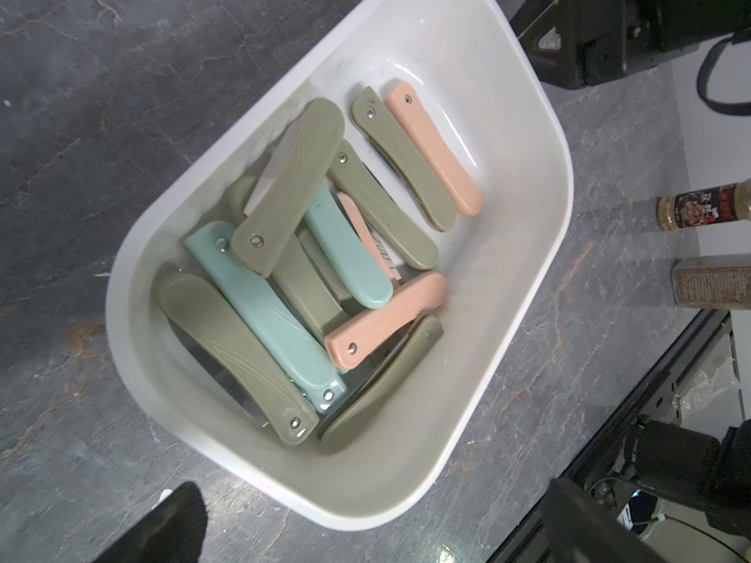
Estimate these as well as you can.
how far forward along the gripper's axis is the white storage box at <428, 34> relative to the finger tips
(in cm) 19.2 centimeters
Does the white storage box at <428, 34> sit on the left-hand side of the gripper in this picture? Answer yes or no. no
